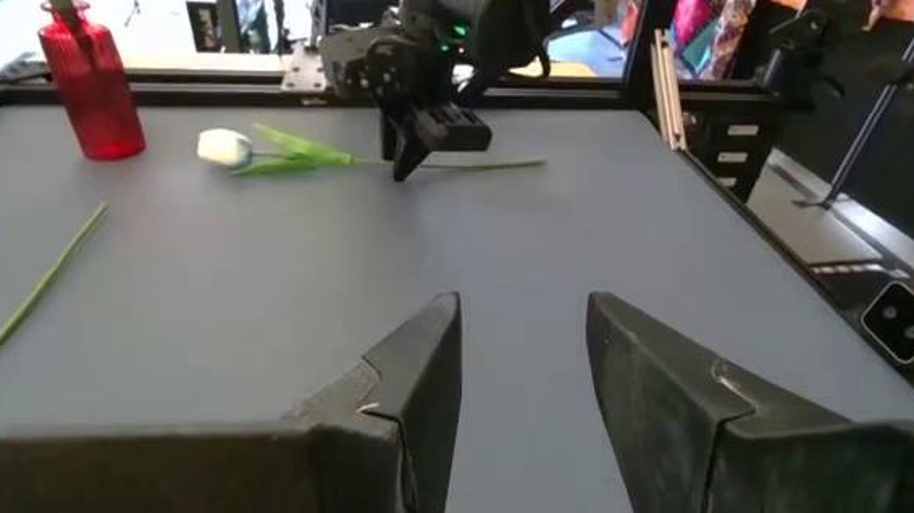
Prompt: how far forward must the claw go to be level with the leaf at (322, 155)
Use centimetres. Round it.
Response: 40

Prompt: Operator check: the green stem at (49, 278) left or right of TCP?
Response: left

Prompt: Tell me which way, left or right, the TCP should go for the leaf at (322, 155).
Response: left

Prompt: Measured only along the gripper's pointing direction, how far away from the fingertips is the green stem at (49, 278) (centimetres)? Round it.
Response: 22

